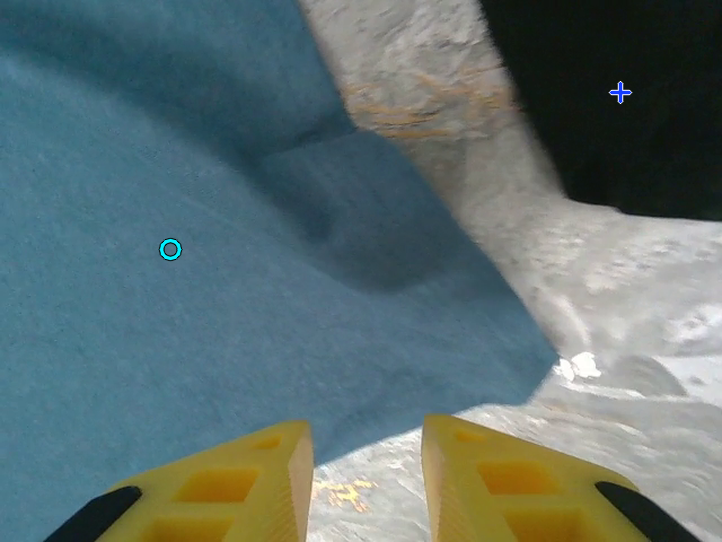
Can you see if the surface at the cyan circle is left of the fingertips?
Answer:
yes
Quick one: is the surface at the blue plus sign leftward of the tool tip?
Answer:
no
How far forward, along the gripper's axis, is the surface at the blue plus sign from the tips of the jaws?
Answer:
Around 6.0 cm forward.
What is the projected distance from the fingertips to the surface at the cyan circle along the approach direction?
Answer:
I'd say 7.3 cm.
